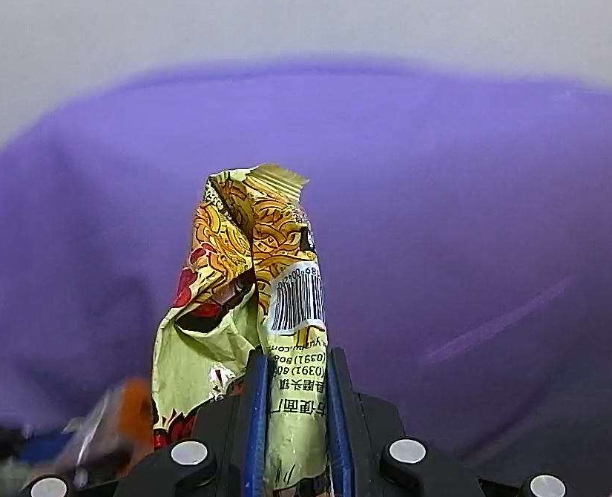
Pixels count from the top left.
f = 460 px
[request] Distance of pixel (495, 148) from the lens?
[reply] 42.5 cm
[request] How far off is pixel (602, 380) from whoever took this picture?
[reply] 54.9 cm
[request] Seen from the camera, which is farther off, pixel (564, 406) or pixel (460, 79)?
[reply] Pixel (564, 406)
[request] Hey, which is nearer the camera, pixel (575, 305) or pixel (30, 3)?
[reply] Pixel (30, 3)
